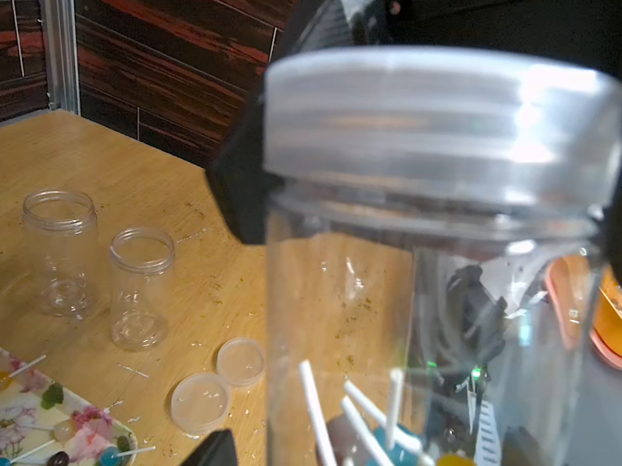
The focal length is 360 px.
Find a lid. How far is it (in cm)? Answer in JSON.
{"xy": [241, 358], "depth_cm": 41.7}
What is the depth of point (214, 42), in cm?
60.6
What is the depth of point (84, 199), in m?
0.354
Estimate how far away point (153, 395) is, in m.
0.354
